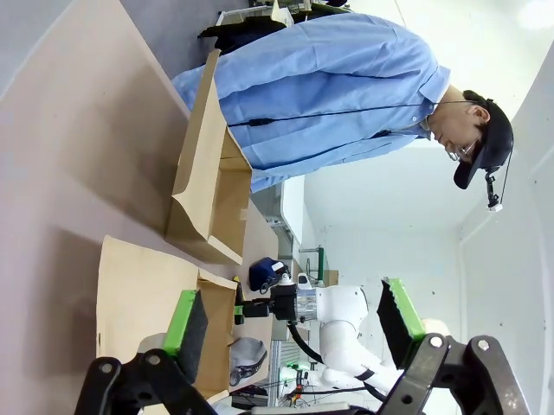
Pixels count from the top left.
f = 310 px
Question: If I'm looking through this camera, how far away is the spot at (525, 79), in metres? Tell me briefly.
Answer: 2.10 meters.

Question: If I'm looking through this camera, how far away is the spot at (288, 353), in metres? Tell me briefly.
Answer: 2.19 meters.

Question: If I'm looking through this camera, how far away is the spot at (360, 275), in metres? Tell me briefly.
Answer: 3.51 meters.

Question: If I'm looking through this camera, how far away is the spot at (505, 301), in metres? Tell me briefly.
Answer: 2.21 meters.

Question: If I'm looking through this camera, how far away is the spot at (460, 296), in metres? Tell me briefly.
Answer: 3.07 meters.

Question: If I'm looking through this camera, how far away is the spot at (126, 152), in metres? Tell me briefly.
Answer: 0.44 meters.

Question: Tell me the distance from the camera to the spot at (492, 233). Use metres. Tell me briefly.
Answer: The camera is 2.66 meters from the spot at (492, 233).

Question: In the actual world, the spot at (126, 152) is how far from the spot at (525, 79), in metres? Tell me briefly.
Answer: 3.28 meters

